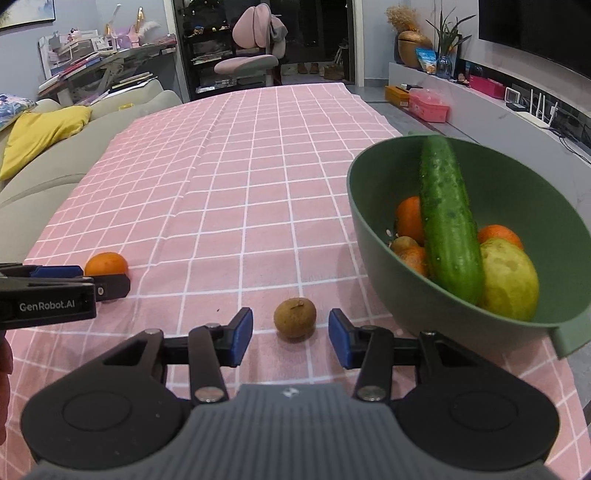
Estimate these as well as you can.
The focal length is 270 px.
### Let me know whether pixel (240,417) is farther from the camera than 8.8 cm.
no

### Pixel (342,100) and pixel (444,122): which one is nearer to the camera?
pixel (342,100)

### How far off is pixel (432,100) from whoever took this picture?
153.2 cm

